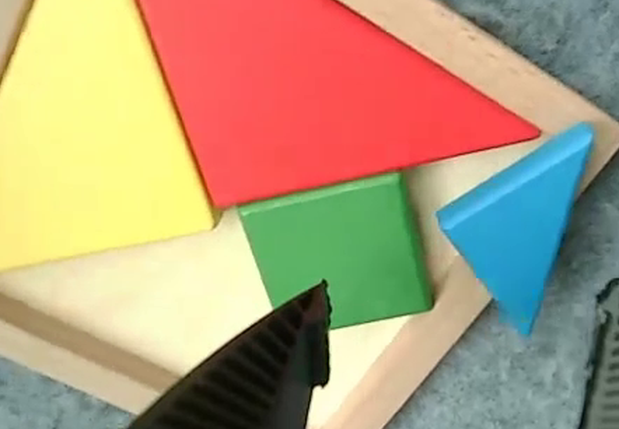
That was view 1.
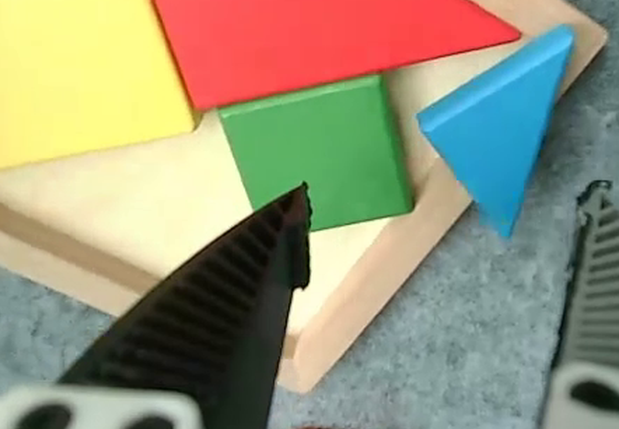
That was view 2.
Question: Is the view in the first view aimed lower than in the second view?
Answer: no

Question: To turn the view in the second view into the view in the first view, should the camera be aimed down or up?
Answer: up

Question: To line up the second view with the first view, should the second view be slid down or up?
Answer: down

